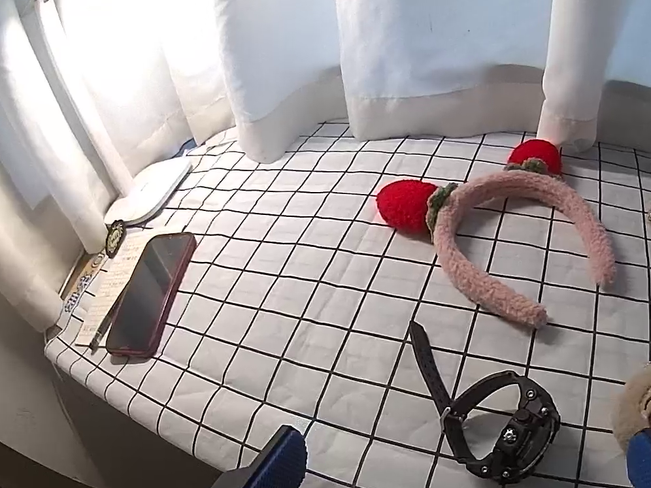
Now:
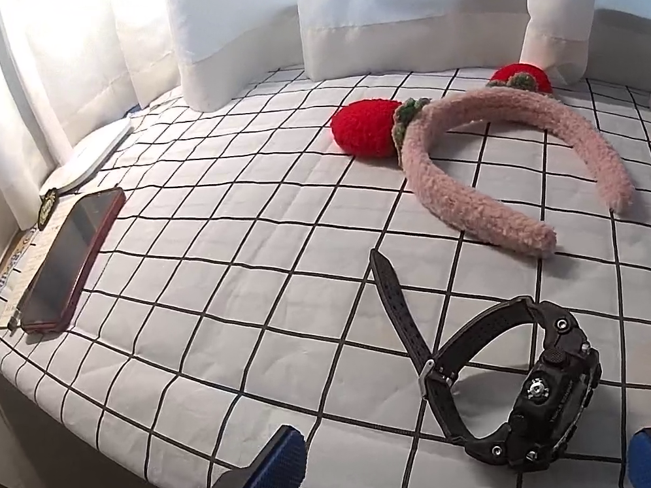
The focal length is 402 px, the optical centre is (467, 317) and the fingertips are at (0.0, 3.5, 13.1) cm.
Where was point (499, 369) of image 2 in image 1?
[497, 412]
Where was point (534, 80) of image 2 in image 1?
[544, 164]
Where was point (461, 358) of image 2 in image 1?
[469, 405]
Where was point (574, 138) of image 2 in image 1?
[575, 218]
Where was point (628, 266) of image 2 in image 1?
[603, 335]
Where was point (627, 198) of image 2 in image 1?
[609, 278]
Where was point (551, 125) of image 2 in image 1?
[558, 204]
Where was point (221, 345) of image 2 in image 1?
[297, 383]
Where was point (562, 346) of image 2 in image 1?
[529, 408]
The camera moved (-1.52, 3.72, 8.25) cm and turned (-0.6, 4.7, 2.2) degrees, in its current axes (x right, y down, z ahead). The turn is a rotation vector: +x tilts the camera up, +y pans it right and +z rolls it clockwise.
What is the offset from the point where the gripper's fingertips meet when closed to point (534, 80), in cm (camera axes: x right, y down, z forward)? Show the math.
In image 1: (544, 164)
Lens distortion: too large to triangulate
Estimated depth ~ 27.4 cm
Right of the camera ~ 5.2 cm
Down from the camera ~ -18.7 cm
Offset = (right, down, depth) - fingertips = (5.2, -18.7, 27.4) - (0.0, 3.5, 13.1) = (5.2, -22.2, 14.3) cm
Between the fingers? no
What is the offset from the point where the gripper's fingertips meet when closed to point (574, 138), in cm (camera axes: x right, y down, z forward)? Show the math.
In image 1: (575, 218)
Lens distortion: too large to triangulate
Estimated depth ~ 27.3 cm
Right of the camera ~ 8.0 cm
Down from the camera ~ -13.5 cm
Offset = (right, down, depth) - fingertips = (8.0, -13.5, 27.3) - (0.0, 3.5, 13.1) = (8.0, -17.0, 14.2) cm
Between the fingers? no
